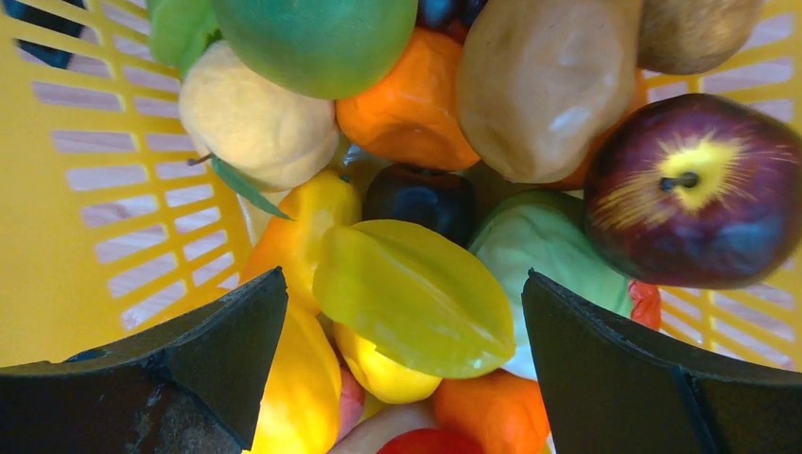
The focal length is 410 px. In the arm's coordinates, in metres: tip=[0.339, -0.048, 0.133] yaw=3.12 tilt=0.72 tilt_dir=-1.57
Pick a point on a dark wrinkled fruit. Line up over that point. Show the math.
Dark wrinkled fruit: at (427, 198)
Going straight down, the gripper lands at: (405, 269)
Offset right in the picture ≈ 0.011 m
Offset up in the picture ≈ 0.023 m
Picture right, in the arm's axes = (cos(yaw), sin(yaw)) = (cos(3.12), sin(3.12)) = (-1.000, 0.022)
Picture up, in the arm's axes = (-sin(yaw), cos(yaw)) = (-0.022, -1.000)
Move = offset right × picture right + offset up × picture up = 0.011 × (-1.000, 0.022) + 0.023 × (-0.022, -1.000) = (-0.012, -0.023) m
Goal = tip + move = (0.339, -0.048) + (-0.012, -0.023) = (0.327, -0.071) m
Distance to move = √((-0.012)² + (-0.023)²) = 0.026 m
Lined up already (within 0.02 m)? 0.026 ≥ 0.02, so no
